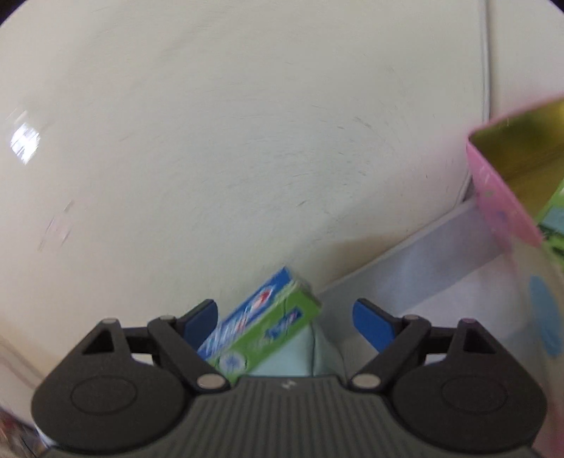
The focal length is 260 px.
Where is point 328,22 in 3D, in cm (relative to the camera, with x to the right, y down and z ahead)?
(2.2, -12.5, 10.7)

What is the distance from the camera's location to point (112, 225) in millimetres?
165

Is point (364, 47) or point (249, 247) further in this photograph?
point (249, 247)

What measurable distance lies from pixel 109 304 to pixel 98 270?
4.7cm

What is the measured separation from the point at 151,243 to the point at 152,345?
0.122 meters

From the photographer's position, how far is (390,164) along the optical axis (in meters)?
0.166

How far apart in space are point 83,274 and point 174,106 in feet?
0.575

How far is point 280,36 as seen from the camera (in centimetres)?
11.1

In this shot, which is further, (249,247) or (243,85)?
(249,247)

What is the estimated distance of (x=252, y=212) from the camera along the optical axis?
0.578ft

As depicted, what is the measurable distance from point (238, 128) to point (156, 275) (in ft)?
0.447

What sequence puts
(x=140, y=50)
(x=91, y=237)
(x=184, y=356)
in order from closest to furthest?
(x=184, y=356) → (x=140, y=50) → (x=91, y=237)

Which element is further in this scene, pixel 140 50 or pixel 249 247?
pixel 249 247

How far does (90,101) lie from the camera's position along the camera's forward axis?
4.37 inches

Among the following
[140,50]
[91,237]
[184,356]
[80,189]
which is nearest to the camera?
[184,356]

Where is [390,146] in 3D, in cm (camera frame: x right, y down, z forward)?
(6.8, -6.5, 15.8)

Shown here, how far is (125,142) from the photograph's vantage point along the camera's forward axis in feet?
0.437

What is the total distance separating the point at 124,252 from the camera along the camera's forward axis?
0.594 feet

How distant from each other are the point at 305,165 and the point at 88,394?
0.520 feet

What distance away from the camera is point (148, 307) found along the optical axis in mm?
220

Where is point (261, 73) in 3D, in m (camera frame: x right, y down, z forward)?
(-0.016, -0.095, 0.124)

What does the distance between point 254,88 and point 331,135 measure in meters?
0.055

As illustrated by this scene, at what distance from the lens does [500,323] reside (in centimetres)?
12.0
